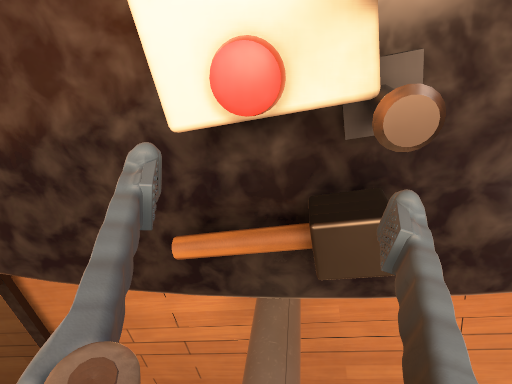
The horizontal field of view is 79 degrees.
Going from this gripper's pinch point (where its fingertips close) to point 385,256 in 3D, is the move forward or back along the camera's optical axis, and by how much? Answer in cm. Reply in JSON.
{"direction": "back", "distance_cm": 2.9}

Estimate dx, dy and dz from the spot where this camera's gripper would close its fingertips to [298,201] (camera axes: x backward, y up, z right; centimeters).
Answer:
(-18.0, -1.2, 3.9)

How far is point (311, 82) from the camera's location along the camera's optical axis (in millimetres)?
240

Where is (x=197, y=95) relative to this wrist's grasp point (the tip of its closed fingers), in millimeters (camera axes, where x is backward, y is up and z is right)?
(-79, 79, -58)

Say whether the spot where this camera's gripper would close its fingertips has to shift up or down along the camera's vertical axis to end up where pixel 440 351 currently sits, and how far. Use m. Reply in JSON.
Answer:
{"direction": "down", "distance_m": 0.045}

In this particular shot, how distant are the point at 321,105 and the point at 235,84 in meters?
0.07

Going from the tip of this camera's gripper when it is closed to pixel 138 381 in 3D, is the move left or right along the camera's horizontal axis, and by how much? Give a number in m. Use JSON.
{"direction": "left", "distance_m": 0.034}

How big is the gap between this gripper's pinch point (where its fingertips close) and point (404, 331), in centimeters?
9.3

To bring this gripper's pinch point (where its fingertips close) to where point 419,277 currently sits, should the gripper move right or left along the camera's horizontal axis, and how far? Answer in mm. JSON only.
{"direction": "right", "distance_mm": 51}

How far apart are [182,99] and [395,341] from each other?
167.1 cm

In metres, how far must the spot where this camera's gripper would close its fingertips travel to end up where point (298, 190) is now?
0.18

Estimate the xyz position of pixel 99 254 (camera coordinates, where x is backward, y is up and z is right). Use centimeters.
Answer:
(-9.8, -2.0, -4.9)

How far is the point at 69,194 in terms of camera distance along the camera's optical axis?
15.50 inches

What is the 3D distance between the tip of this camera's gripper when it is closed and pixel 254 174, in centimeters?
17.3

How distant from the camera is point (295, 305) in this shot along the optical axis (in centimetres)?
97.0

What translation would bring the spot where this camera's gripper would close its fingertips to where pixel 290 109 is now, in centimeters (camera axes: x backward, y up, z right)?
(-7.6, 6.6, 1.8)

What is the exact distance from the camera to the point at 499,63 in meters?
0.27

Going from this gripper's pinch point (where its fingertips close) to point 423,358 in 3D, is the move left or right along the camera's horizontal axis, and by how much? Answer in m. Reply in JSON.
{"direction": "right", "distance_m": 0.038}

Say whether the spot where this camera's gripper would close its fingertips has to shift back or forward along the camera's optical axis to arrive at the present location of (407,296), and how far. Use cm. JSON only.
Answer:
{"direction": "back", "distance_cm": 5.9}

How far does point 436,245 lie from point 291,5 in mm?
301
